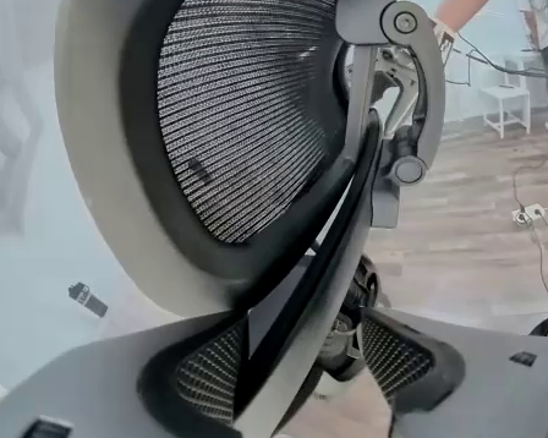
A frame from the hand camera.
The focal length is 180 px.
[request] How far apart, point to point, are point (426, 206) and point (416, 200)?
A) 119 millimetres
B) 65 millimetres
[reply] A)
[request] Is the camera more than 2000 millimetres away from point (426, 206)?
A) No
B) Yes
[reply] A)
[request] Would point (433, 239) be farther from the viewpoint than point (469, 108)?
A) Yes
B) No
[reply] B)
[request] Distance of point (420, 189) from the lens?
A) 1265 millimetres
B) 1959 millimetres
C) 3036 millimetres
[reply] A)
[request] how much behind point (451, 242) is point (461, 179)
A) 207 millimetres
B) 372 millimetres
[reply] A)
[request] What is the distance between the camera and point (416, 200)?
A) 5213 millimetres
B) 2519 millimetres
C) 10786 millimetres
D) 1218 millimetres
[reply] D)
